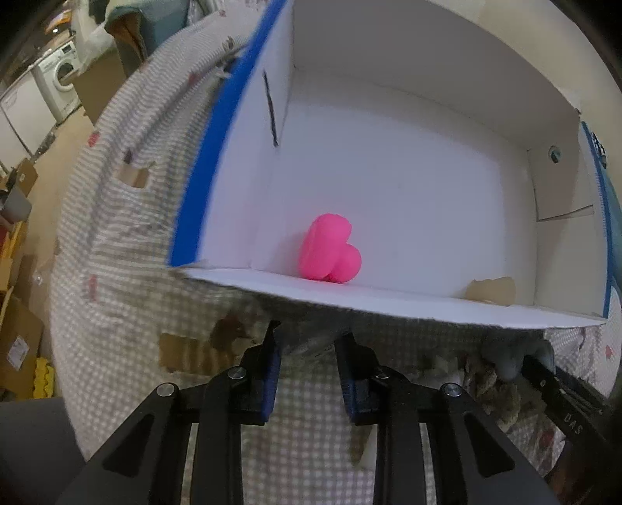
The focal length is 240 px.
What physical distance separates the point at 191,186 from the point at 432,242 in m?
0.186

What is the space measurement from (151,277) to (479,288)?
26.9cm

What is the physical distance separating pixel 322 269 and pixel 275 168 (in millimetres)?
98

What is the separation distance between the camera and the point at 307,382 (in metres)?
0.144

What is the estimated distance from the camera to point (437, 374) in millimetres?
149

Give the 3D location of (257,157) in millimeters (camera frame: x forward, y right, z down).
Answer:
(134, -31, -65)

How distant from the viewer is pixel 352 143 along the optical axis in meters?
0.189

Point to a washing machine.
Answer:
[58,78]

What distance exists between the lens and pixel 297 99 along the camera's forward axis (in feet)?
0.627

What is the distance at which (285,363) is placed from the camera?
146 millimetres

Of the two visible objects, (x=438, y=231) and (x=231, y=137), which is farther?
(x=438, y=231)

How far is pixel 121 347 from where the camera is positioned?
0.132 meters

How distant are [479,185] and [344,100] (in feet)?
0.534

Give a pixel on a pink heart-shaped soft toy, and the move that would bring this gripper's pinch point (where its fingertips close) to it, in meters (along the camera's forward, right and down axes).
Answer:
(330, 255), offset (0.013, 0.014, -0.040)

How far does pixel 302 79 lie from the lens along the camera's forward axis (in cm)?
19.2

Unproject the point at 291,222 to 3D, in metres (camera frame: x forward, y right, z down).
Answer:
(0.182, -0.013, -0.032)

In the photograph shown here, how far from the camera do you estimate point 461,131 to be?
0.639ft

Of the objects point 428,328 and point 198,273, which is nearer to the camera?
point 198,273

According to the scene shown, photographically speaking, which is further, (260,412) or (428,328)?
(428,328)
